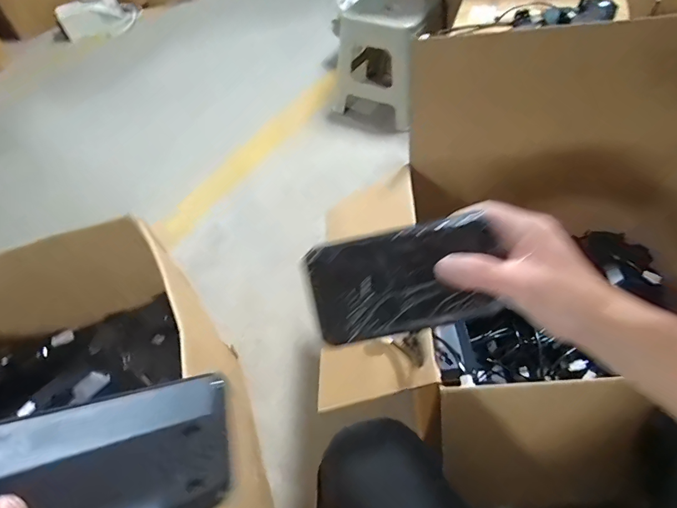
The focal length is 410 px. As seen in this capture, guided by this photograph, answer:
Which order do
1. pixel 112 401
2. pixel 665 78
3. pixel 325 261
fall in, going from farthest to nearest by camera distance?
1. pixel 665 78
2. pixel 325 261
3. pixel 112 401

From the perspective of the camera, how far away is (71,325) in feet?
2.254

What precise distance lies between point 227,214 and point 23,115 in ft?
6.299

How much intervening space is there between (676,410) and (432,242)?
23.7 cm

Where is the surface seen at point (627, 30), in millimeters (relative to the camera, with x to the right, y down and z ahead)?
(465, -359, 652)

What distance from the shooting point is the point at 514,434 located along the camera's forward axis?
0.510 metres

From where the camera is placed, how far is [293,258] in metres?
1.239

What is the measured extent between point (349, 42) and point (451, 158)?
2.823 feet

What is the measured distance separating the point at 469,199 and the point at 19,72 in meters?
2.529

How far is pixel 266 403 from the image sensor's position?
3.043ft

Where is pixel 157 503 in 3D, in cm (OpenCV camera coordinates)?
(-10.7, 14.7, 23.9)

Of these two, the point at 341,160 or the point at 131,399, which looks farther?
the point at 341,160

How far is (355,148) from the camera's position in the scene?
4.533 feet

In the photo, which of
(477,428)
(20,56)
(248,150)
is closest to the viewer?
(477,428)

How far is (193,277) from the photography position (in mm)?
1152

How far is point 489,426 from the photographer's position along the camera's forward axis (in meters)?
0.516

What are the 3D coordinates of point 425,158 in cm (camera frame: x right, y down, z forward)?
(18.0, -19.8, 84.4)

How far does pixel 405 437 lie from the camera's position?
400 millimetres

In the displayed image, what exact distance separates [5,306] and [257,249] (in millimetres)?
666

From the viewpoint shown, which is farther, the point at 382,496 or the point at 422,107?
the point at 422,107

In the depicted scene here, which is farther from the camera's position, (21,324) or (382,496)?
(21,324)

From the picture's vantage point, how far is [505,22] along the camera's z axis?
1.020m

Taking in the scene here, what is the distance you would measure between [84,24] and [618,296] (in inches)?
109.66
